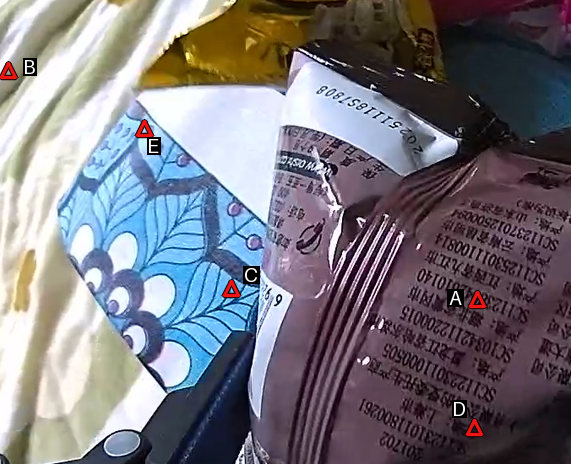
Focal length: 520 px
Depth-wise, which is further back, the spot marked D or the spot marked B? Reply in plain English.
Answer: The spot marked B lies farther out.
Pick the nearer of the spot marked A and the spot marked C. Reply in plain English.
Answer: Closer: the spot marked A
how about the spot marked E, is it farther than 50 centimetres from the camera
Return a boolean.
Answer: false
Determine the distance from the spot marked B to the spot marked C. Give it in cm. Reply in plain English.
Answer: Best guess: 63.6 centimetres.
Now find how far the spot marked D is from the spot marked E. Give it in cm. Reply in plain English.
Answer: Estimated: 18.9 centimetres.
